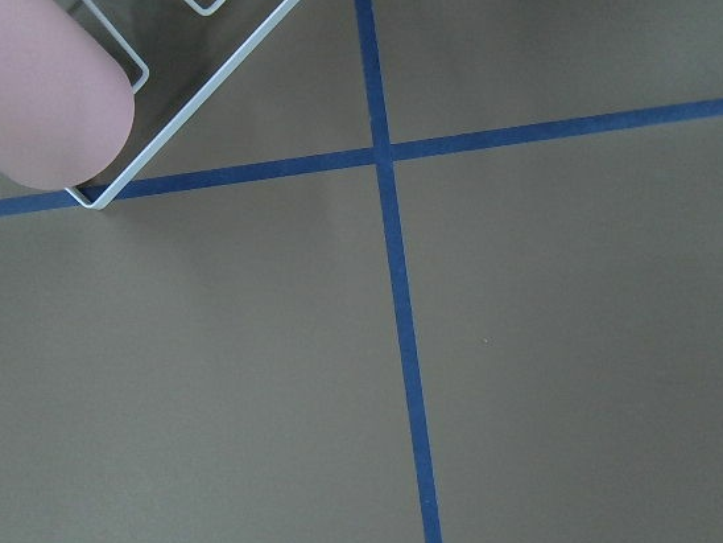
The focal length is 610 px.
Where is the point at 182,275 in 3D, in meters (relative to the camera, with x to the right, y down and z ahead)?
(-0.106, 0.002, 0.361)

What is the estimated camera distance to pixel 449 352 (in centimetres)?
36.2

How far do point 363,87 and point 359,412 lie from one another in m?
0.190

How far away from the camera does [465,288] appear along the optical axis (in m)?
0.361

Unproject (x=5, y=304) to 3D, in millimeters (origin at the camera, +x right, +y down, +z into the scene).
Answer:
(-214, 20, 361)

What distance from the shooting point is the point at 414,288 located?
0.361 metres

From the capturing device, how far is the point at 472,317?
0.361 meters

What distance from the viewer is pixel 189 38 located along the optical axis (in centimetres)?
35.6

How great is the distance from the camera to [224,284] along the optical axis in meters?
0.361

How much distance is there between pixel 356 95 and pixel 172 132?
110 millimetres

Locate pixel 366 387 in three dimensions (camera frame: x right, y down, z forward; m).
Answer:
(0.003, 0.069, 0.363)

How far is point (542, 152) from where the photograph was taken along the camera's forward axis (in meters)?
0.358

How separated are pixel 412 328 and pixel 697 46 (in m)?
0.227

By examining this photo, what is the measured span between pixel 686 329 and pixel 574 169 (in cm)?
11.3

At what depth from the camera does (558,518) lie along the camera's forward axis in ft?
1.197

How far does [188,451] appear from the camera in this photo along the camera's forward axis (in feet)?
1.194

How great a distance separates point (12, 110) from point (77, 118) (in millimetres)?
30

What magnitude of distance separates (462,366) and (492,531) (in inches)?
3.94
